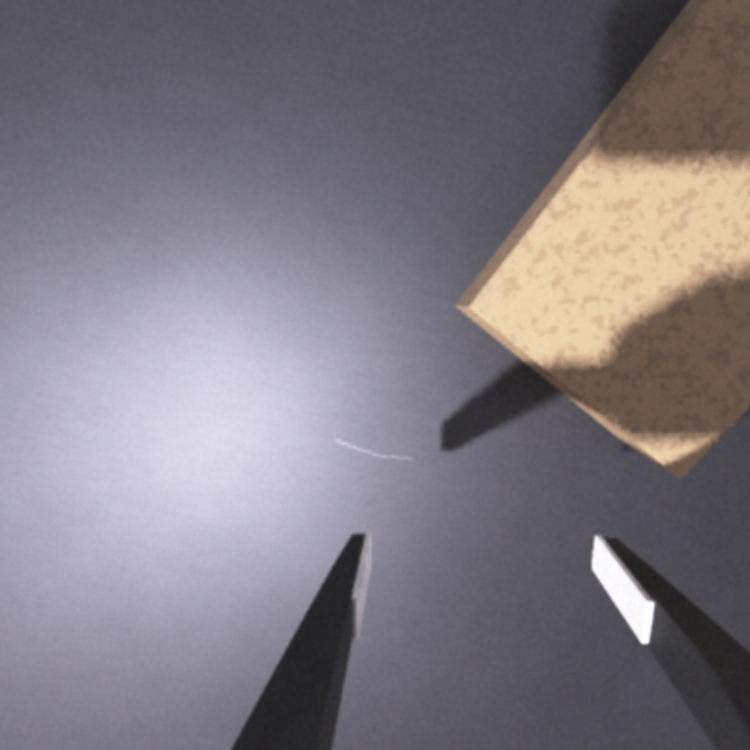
- measured depth of the box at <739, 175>: 5.3 inches
- the box lateral side relative to the gripper: right
- fingertip move to pixel <527, 696>: right 1.3 inches, then down 4.4 inches, then forward 2.5 inches
- pixel <353, 473> lateral displacement from the jaws: left 1.8 inches
- alignment offset from the gripper axis to pixel <105, 685>: left 6.3 inches, then down 3.9 inches
- pixel <105, 685> offset from the jaw tips along pointing direction: 2.2 inches
